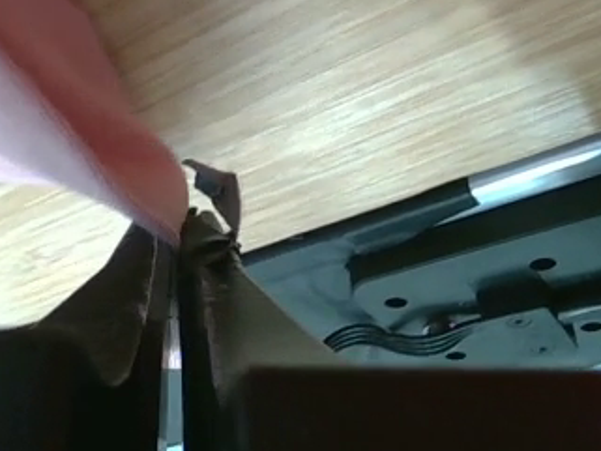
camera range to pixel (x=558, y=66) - 154 mm.
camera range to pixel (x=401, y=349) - 239 mm.
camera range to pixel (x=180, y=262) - 115 mm.
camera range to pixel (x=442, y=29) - 145 mm.
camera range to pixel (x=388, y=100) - 161 mm.
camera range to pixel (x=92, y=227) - 203 mm.
